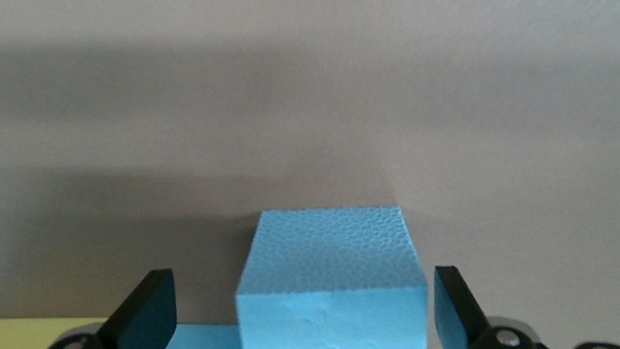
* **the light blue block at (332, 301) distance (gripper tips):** 37 millimetres
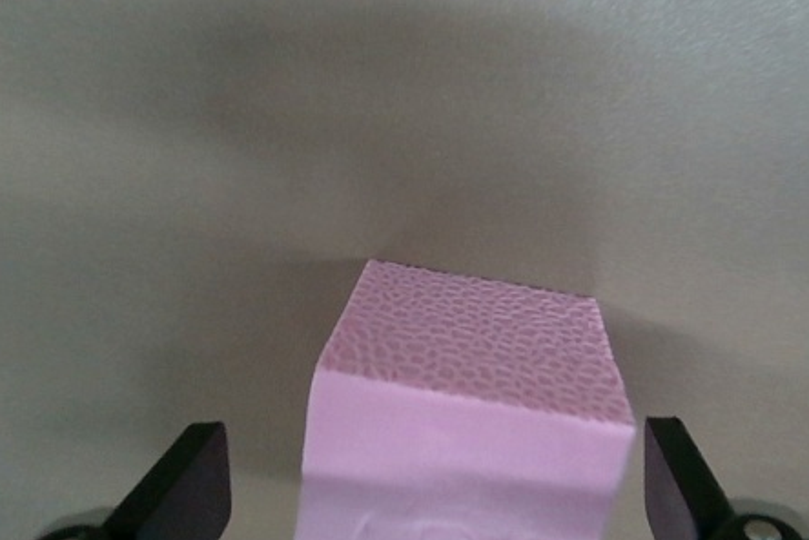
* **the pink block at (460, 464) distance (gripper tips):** 40 millimetres
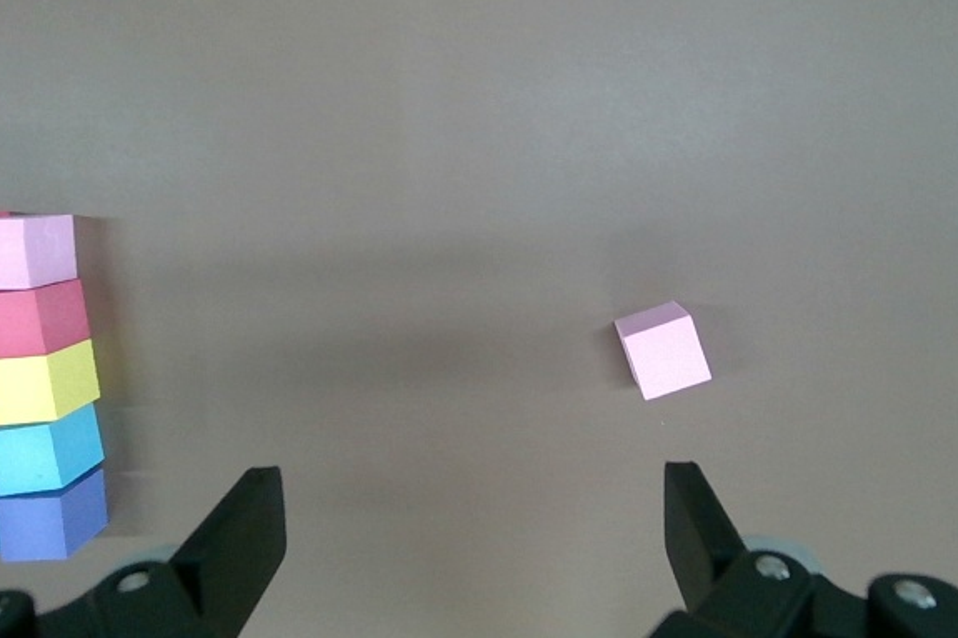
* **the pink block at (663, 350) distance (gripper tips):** 413 millimetres
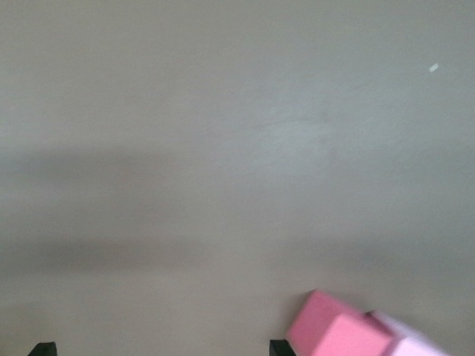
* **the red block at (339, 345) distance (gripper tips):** 242 millimetres
